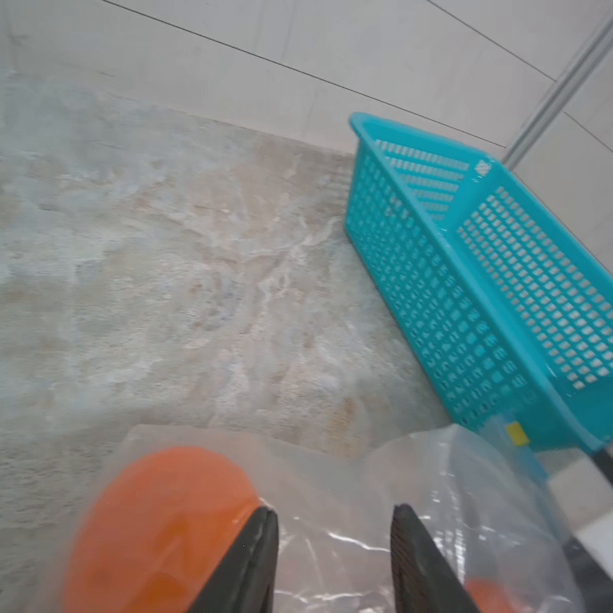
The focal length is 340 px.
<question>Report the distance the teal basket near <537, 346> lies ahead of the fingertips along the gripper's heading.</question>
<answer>0.305 metres or so.</answer>
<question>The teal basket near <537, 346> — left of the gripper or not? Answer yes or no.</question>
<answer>no</answer>
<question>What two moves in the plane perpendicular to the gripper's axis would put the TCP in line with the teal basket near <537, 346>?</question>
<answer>Go 0.254 metres right and 0.130 metres down.</answer>
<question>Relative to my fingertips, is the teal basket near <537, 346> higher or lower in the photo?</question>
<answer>In the photo, the teal basket near <537, 346> appears higher than the fingertips.</answer>
